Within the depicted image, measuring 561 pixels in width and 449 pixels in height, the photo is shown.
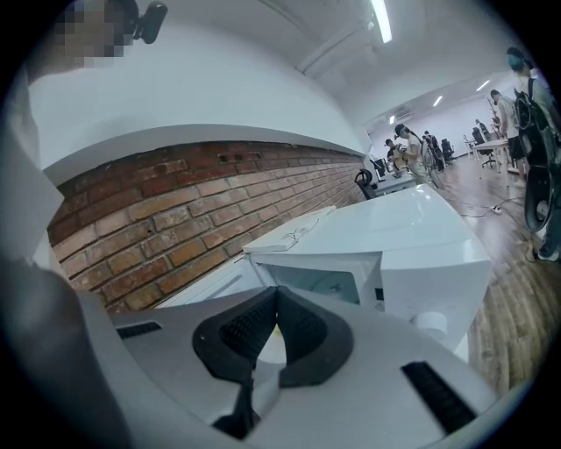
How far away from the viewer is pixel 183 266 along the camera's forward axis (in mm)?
344

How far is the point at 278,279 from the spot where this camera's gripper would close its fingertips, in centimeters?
33.3

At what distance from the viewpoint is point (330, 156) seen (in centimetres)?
129.8

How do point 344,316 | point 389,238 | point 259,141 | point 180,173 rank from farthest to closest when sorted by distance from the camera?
point 259,141 → point 180,173 → point 389,238 → point 344,316

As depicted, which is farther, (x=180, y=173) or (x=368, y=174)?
(x=368, y=174)

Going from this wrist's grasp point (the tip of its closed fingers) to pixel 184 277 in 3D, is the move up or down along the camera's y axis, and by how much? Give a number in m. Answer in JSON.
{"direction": "down", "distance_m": 0.117}

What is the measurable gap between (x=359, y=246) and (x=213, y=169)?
54.5 centimetres

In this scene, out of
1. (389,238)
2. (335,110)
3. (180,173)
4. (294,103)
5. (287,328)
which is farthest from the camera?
(335,110)

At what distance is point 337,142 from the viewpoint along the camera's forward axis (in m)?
1.153

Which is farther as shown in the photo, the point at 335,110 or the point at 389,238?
the point at 335,110

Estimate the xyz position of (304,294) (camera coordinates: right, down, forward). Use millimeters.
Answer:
(17, 54, 91)

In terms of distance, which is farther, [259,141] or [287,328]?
[259,141]

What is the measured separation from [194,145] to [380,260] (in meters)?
0.654

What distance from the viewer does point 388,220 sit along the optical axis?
0.169 meters

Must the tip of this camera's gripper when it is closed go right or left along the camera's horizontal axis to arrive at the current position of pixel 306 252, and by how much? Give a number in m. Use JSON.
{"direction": "right", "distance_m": 0.047}

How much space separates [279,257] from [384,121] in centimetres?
433.5

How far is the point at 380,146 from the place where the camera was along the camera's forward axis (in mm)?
2823

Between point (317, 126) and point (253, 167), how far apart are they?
2.424ft

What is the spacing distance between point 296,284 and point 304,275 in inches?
2.02

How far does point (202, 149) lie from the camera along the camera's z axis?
17.80 inches

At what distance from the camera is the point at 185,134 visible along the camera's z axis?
1.082 feet

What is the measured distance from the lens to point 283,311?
0.306 ft

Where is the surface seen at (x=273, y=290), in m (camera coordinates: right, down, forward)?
(-0.007, 0.055, 0.099)

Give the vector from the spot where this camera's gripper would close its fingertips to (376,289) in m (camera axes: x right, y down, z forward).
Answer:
(0.129, 0.034, 0.031)

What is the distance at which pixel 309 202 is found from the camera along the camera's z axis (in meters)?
0.835

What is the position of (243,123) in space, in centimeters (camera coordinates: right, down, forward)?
(-14.7, -38.2, 43.2)

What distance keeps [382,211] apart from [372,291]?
147mm
